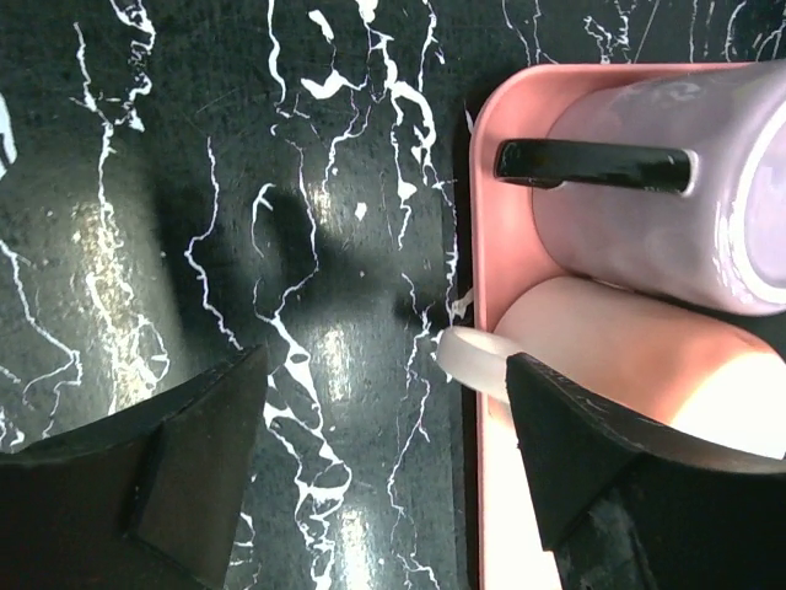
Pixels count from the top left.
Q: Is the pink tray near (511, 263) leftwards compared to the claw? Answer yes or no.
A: no
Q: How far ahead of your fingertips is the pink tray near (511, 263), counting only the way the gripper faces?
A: 74 millimeters
